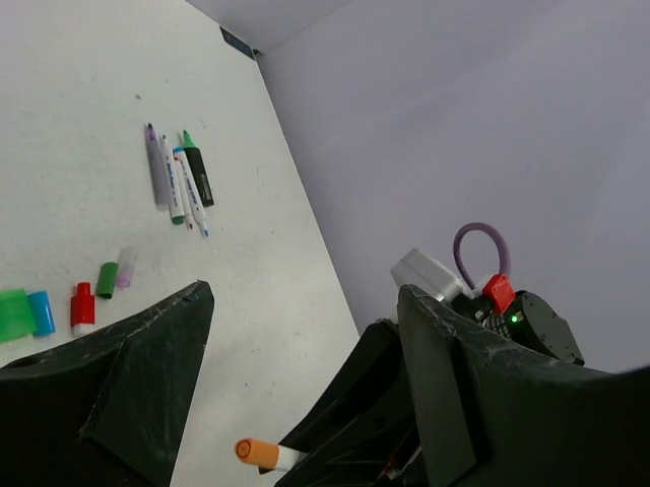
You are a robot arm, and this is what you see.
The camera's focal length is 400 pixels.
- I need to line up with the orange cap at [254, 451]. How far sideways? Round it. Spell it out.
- Three centimetres to the left.
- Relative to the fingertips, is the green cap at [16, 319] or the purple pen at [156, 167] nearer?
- The green cap.
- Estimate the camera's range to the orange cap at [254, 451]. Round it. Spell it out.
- Twenty-one centimetres.
